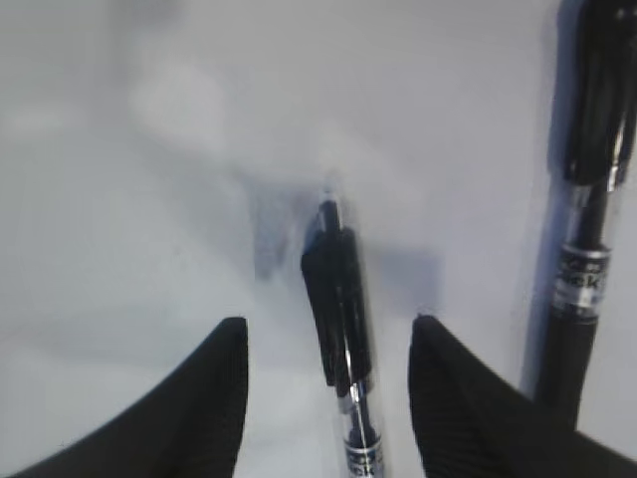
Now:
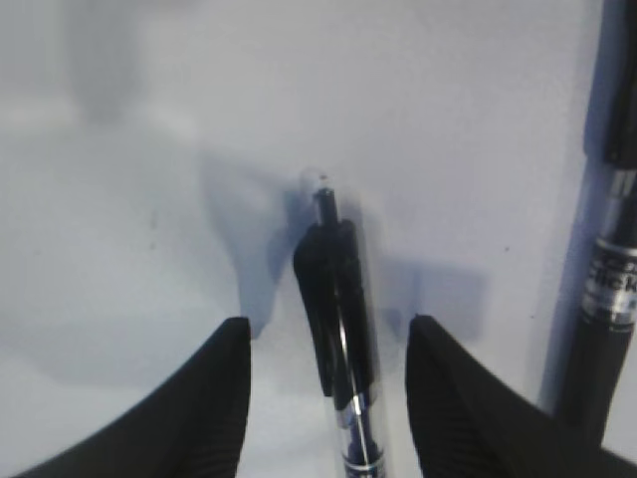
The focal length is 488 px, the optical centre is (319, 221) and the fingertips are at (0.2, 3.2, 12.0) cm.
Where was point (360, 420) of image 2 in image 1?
[359, 406]
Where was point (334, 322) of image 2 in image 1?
[337, 318]
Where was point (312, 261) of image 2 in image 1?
[317, 264]
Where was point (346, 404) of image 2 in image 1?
[347, 392]
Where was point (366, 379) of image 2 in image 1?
[365, 368]
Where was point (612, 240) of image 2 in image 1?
[575, 244]
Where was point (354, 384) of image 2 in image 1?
[354, 372]
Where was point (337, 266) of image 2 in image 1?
[339, 268]
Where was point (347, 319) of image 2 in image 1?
[348, 314]
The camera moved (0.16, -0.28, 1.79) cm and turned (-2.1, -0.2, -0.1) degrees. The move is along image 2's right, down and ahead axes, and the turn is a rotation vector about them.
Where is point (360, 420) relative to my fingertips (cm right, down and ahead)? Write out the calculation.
Match in image 1: (359, 406)
Lens distortion: small
Corrected for the turn = (359, 406) rotated by (2.1, 0.2, 0.1) degrees = (360, 386)
Shift in y = 386 - 420 = -34 px
Pixels from centre = 386 - 221 = 165 px
Depth = (focal length * move down - pixels from centre * move ahead) / shift = (488 * (-0.28) - 165 * 1.79) / (-34) = (-136.64 - 295.35) / (-34) = -431.99 / (-34) = 12.7 cm
Right of the camera = (x - centre x) * depth / focal length = (360 - 319) * 12.7 / 488 = 1.1 cm
Down from the camera = (y - centre y) * depth / focal length = (420 - 221) * 12.7 / 488 = 5.2 cm
Offset = (right, down, depth) - fingertips = (1.1, 5.2, 12.7) - (0.2, 3.2, 12.0) = (0.9, 2.0, 0.7) cm
Between the fingers? no
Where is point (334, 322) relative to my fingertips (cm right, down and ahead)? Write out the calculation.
Match in image 1: (337, 318)
Lens distortion: small
Corrected for the turn = (337, 318) rotated by (2.1, 0.2, 0.1) degrees = (338, 300)
Shift in y = 300 - 322 = -22 px
Pixels from centre = 300 - 221 = 79 px
Depth = (focal length * move down - pixels from centre * move ahead) / shift = (488 * (-0.28) - 79 * 1.79) / (-22) = (-136.64 - 141.41) / (-22) = -278.05 / (-22) = 12.6 cm
Right of the camera = (x - centre x) * depth / focal length = (334 - 319) * 12.6 / 488 = 0.4 cm
Down from the camera = (y - centre y) * depth / focal length = (322 - 221) * 12.6 / 488 = 2.6 cm
Offset = (right, down, depth) - fingertips = (0.4, 2.6, 12.6) - (0.2, 3.2, 12.0) = (0.2, -0.6, 0.6) cm
Between the fingers? maybe
